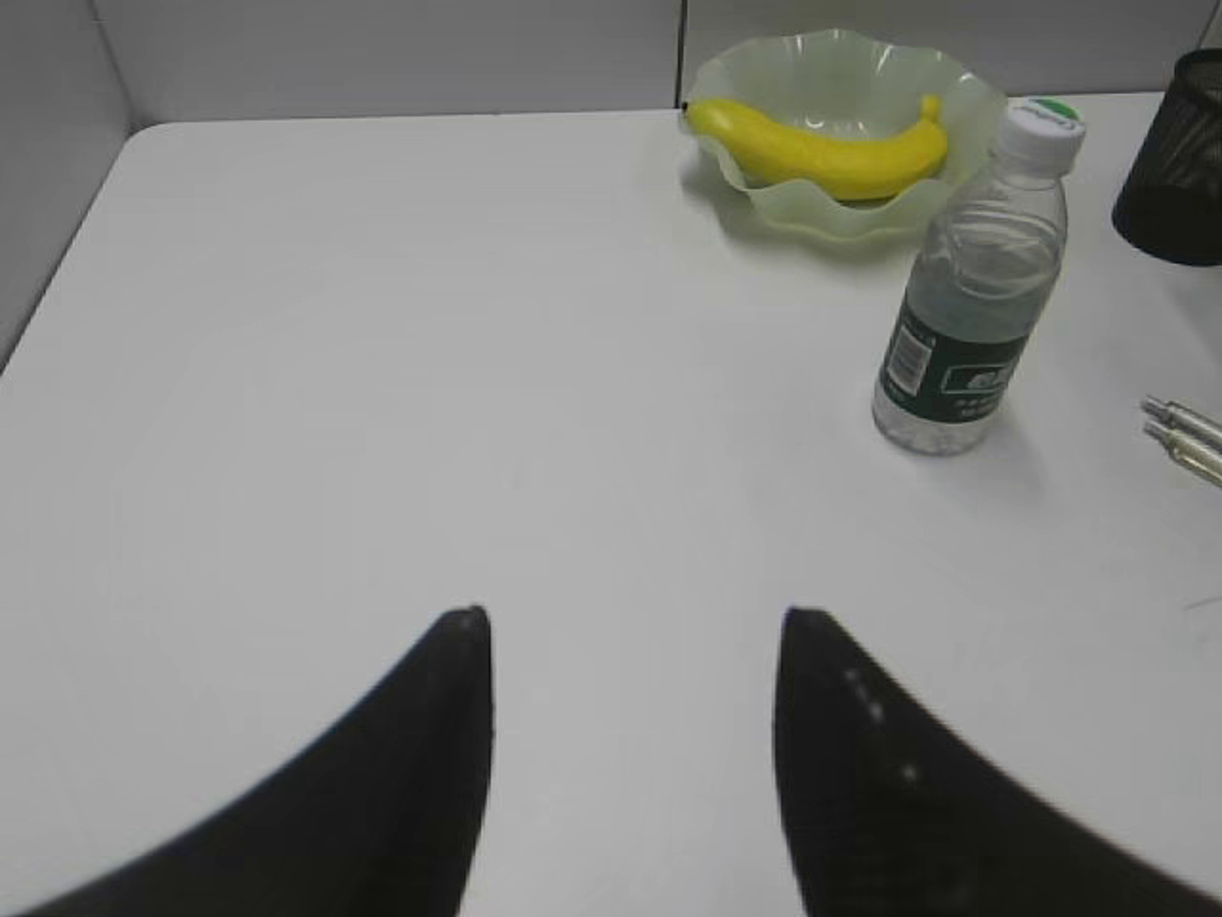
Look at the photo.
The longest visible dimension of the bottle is 17.0 cm.
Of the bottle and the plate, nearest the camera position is the bottle.
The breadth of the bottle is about 5.6 cm.
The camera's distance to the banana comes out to 59.6 cm.
